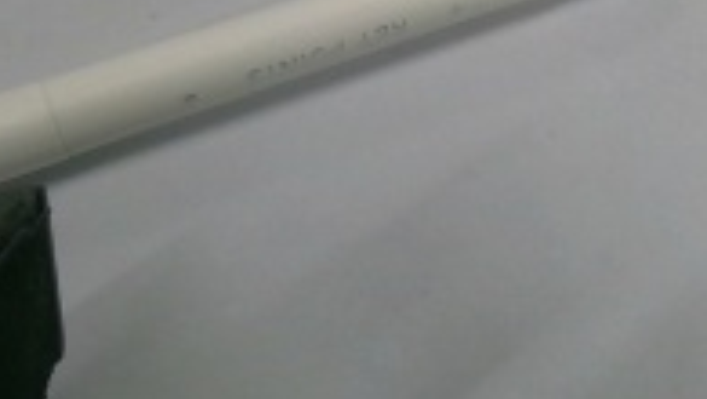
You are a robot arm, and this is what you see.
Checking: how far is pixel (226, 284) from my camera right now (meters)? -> 0.124 metres.
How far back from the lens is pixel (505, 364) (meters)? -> 0.127 metres.
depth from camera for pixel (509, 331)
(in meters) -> 0.129 metres.
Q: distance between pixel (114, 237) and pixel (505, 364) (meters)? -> 0.065 metres.
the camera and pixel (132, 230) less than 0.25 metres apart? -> Yep.
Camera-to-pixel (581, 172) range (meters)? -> 0.139 metres.
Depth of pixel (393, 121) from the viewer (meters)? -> 0.137 metres.
